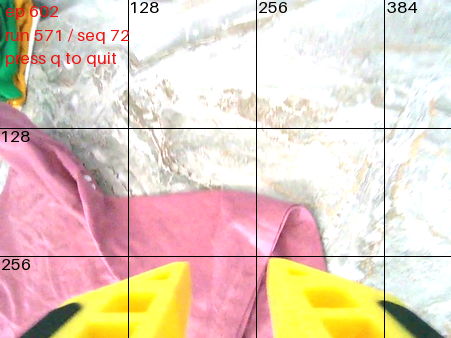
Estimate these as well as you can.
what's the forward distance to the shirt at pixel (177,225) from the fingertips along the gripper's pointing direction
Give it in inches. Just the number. 6.8
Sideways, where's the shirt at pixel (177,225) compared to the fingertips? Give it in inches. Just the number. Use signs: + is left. 2.1
